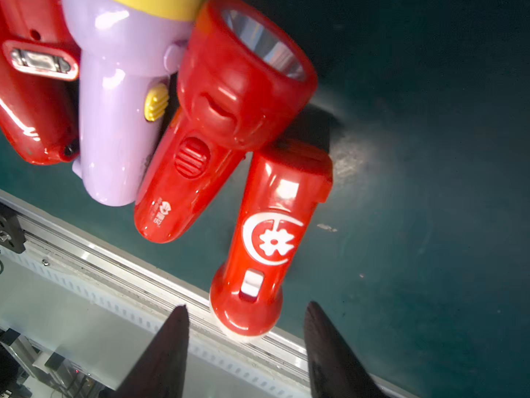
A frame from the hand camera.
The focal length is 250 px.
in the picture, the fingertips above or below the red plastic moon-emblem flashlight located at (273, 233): below
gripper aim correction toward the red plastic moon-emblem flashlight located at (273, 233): 1.1 centimeters right, 1.8 centimeters up
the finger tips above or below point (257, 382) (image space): above
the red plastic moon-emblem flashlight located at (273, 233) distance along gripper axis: 3.3 centimeters
